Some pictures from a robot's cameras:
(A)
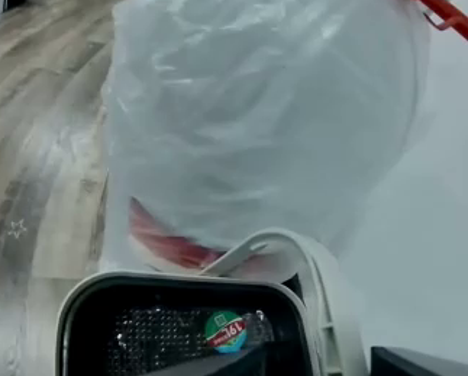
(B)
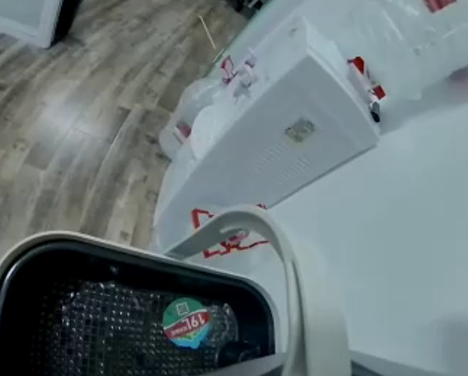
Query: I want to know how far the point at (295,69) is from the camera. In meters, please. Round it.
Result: The point at (295,69) lies at roughly 0.38 meters from the camera.
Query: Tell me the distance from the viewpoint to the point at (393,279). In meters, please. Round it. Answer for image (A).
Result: The depth of the point at (393,279) is 0.21 meters.
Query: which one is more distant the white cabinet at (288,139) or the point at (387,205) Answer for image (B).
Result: Comparing how far the white cabinet at (288,139) and the point at (387,205) are from the camera, the farther is the white cabinet at (288,139).
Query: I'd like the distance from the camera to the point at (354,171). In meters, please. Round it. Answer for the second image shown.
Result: Along the camera's viewing axis, the point at (354,171) is 0.50 meters out.
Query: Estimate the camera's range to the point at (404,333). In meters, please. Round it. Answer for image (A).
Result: The z-distance from the camera to the point at (404,333) is 0.17 meters.
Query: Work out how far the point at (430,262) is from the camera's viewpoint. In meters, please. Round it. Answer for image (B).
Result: Along the camera's viewing axis, the point at (430,262) is 0.26 meters out.
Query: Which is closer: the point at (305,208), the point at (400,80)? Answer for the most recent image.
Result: Comparing how far the point at (305,208) and the point at (400,80) are from the camera, the nearer is the point at (400,80).
